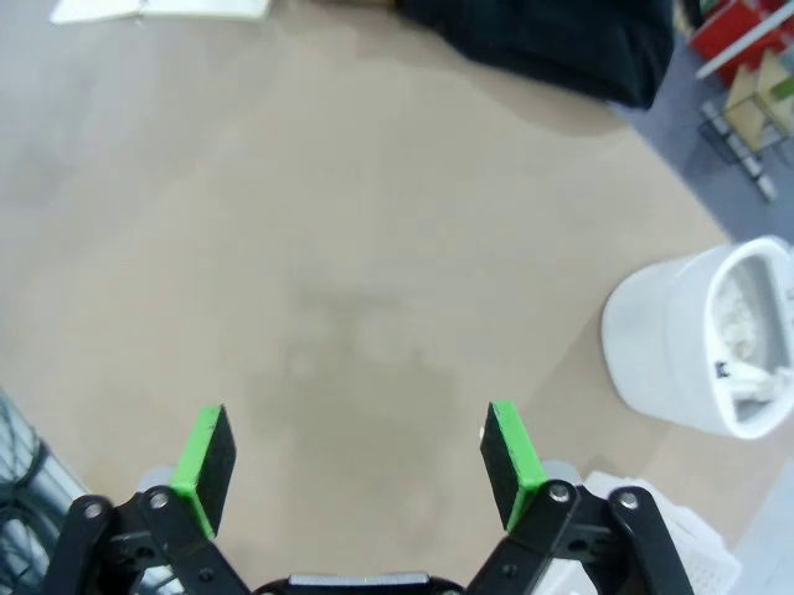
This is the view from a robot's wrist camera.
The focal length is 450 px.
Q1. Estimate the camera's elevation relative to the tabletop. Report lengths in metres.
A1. 0.349 m

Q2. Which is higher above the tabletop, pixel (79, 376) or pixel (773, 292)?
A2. Pixel (773, 292)

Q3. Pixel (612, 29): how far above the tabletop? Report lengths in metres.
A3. 0.078 m

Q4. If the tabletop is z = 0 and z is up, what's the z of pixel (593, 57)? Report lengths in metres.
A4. 0.058 m

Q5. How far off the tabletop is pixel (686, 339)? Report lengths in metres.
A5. 0.117 m

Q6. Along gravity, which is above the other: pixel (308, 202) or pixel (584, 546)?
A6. Pixel (584, 546)

